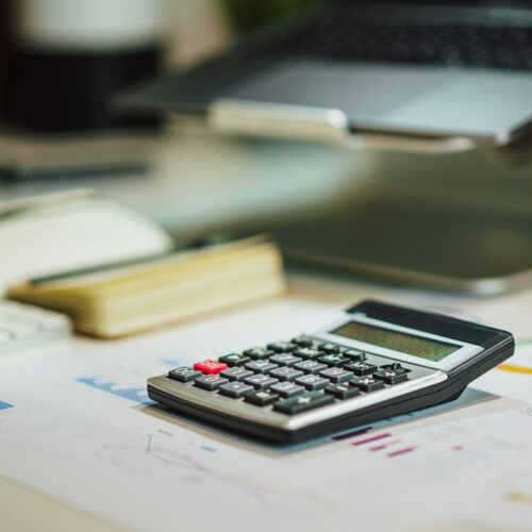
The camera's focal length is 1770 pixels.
How long is the calculator in actual size in cm? Reply in plain English.
Around 14.9 centimetres, longest side.
how big is the black calculator casing lengthwise
(in cm) Reply in plain English.
Estimated 14.7 centimetres.
What depth would a depth sensor at the camera report for the calculator in cm? Reply in plain English.
About 71.6 centimetres.
Give an estimate of the distance between the black calculator casing at (352, 417) and the calculator at (337, 373). (in cm) Reply in plain English.
It's about 2.5 centimetres.
